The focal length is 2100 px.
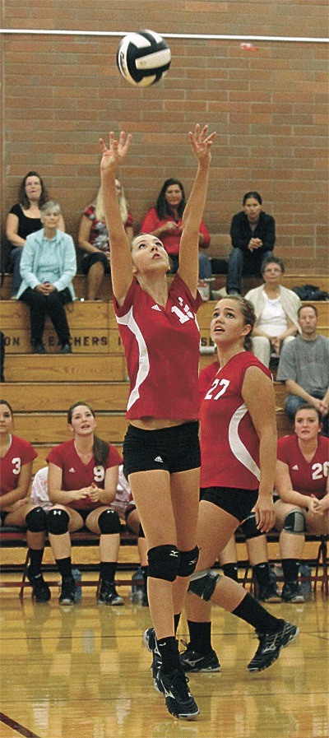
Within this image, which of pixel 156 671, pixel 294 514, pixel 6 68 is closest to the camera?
pixel 156 671

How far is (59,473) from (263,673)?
195 inches

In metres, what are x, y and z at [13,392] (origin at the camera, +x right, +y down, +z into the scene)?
(-1.18, 0.19, 16.50)

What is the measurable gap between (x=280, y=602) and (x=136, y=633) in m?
2.17

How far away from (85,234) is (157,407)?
12251 millimetres

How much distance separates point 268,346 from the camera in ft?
54.6

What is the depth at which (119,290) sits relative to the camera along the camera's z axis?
7405mm

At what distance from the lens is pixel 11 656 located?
30.8ft

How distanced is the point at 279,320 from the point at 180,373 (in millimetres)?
10208

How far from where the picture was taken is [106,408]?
1654 cm

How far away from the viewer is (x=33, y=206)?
19056mm

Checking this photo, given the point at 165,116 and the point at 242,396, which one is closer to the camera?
the point at 242,396

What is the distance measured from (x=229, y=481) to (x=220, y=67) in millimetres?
12971

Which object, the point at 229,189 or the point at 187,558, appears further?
the point at 229,189

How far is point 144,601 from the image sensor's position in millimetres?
12641

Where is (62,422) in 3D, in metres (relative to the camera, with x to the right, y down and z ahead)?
(-0.78, 0.41, 16.09)

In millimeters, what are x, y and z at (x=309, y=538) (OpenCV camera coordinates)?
(931, 1087, 13500)

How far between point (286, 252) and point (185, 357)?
544 inches

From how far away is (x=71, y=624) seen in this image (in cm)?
1121

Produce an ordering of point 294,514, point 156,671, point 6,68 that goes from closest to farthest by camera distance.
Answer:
1. point 156,671
2. point 294,514
3. point 6,68

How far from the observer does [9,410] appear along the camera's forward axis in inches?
535

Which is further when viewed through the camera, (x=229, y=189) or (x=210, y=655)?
(x=229, y=189)

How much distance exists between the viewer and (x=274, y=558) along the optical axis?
14085mm
